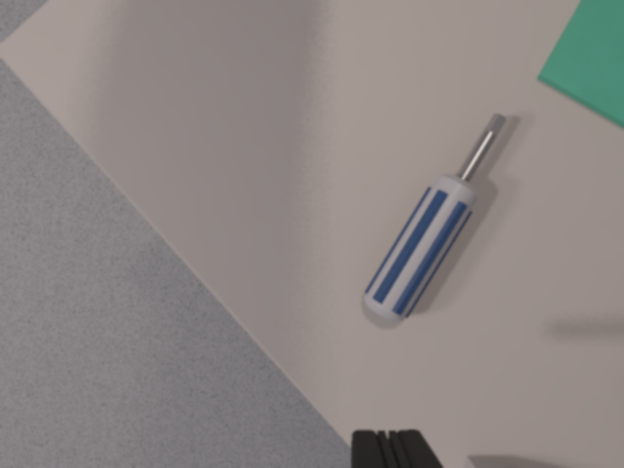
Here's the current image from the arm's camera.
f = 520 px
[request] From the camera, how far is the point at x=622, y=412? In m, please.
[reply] 0.273 m.
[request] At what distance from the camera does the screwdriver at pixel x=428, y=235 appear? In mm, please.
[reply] 245 mm.
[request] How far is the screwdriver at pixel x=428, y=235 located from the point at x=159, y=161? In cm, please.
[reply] 13.9 cm.
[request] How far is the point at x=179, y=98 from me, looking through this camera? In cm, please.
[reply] 26.4 cm.
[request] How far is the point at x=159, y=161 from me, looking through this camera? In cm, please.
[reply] 26.5 cm.
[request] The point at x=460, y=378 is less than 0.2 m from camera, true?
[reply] No.
